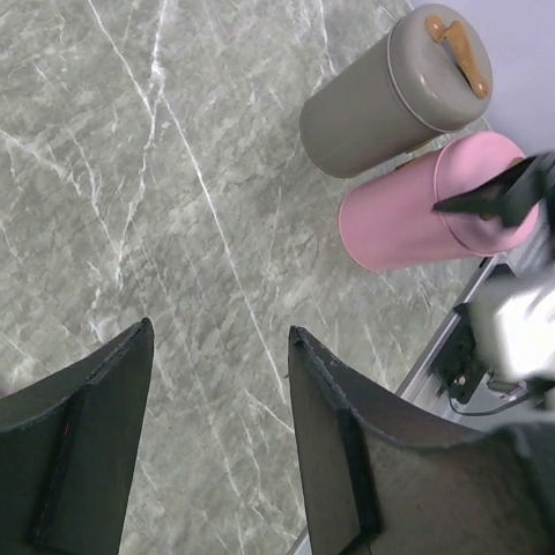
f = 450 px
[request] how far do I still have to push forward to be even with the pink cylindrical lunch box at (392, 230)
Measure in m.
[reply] 0.240 m
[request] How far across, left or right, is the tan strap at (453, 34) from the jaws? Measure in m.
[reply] Right 0.176 m
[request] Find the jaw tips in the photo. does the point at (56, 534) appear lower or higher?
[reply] Lower
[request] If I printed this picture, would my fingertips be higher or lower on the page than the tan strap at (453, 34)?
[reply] Lower
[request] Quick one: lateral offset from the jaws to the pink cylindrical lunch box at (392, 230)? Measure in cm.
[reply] Right 15.4 cm
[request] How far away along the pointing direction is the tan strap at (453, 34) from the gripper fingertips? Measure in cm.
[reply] 30.4 cm
